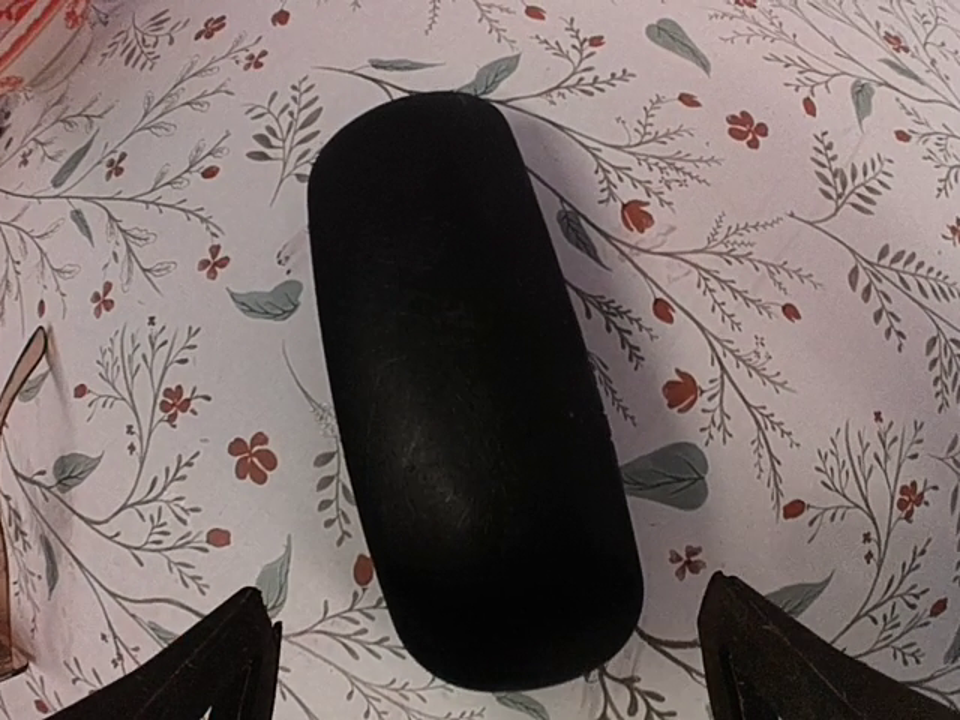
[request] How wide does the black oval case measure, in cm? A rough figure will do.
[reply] 6 cm
